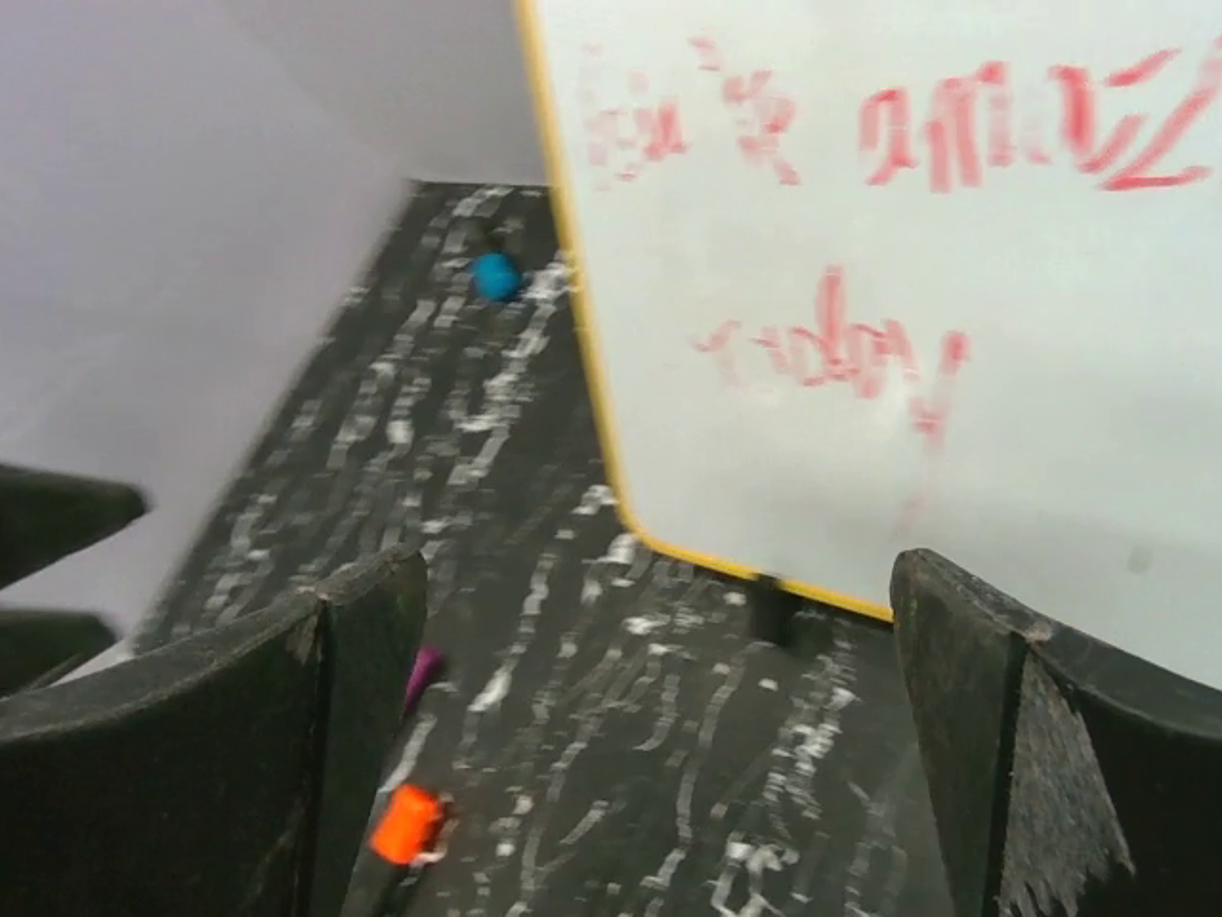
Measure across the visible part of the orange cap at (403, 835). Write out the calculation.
Real size ≈ 4.0 cm
Endpoints: (390, 862), (425, 792)
Size in pixels = √((425 - 390)² + (862 - 792)²) = 78 px
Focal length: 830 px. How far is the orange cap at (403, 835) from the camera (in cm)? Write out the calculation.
Depth = focal length × real size / size in pixels = 830 × 4.0 / 78 = 42.6 cm
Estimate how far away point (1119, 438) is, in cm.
26.4
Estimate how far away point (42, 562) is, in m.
0.332
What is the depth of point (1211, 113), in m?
0.212
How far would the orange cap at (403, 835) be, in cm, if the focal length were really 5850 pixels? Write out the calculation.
Depth = focal length × real size / size in pixels = 5850 × 4.0 / 78 = 300.0 cm
